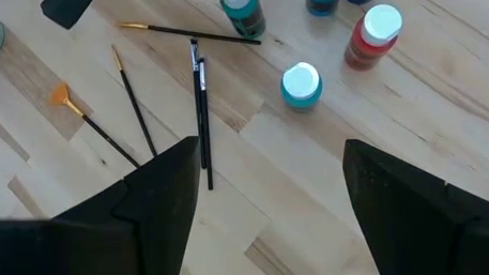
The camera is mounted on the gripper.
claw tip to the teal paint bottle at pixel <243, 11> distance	8.1 in.
